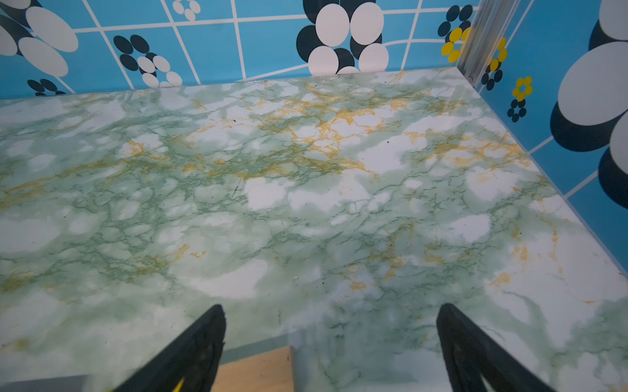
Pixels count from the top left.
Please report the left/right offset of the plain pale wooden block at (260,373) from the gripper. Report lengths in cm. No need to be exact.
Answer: Left 4 cm.
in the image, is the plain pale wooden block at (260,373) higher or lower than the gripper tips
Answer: Lower.
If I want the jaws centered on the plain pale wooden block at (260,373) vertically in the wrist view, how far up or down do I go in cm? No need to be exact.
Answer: Down 7 cm.
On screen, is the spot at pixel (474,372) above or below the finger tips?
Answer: Below.
